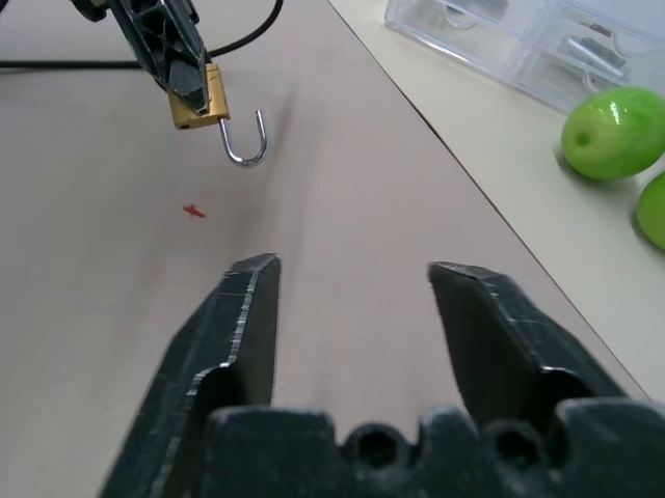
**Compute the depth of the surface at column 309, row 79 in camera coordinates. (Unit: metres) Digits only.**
0.370

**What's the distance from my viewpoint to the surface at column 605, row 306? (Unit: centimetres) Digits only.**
27.9

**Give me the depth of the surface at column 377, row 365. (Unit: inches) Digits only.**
8.6

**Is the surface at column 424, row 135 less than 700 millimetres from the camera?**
yep

